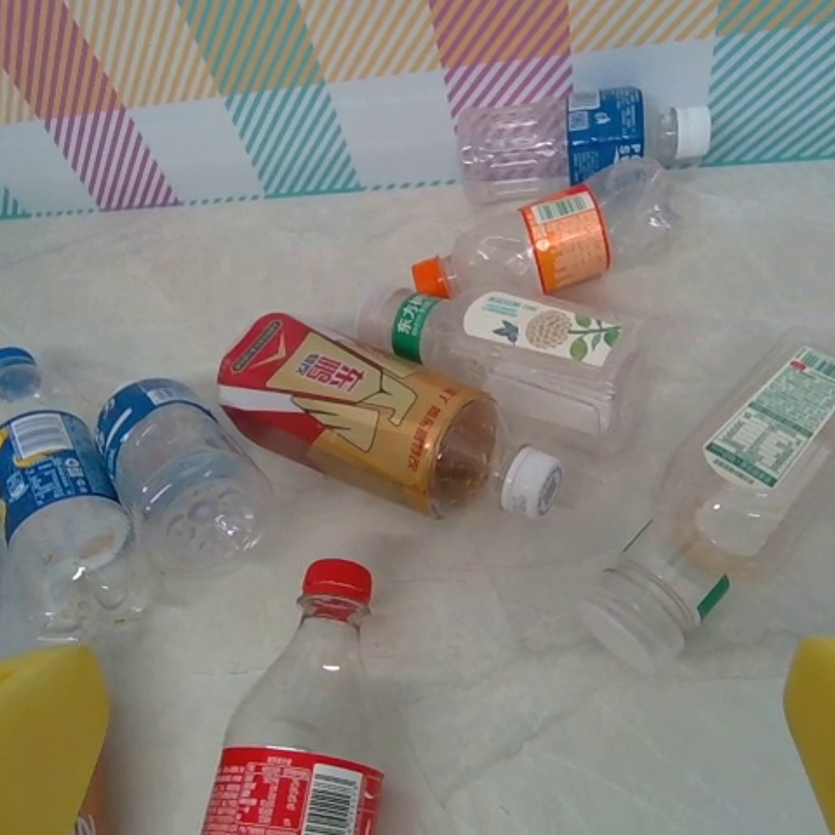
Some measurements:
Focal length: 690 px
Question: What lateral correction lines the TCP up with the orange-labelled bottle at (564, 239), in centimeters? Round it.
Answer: 7 centimeters right.

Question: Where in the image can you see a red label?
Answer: (294, 794)

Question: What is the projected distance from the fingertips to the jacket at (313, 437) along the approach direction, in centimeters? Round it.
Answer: Jacket not found.

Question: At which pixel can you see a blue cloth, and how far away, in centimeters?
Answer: Not in frame.

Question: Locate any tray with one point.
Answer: Not in view.

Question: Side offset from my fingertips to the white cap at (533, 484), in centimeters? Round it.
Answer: 4 centimeters right.

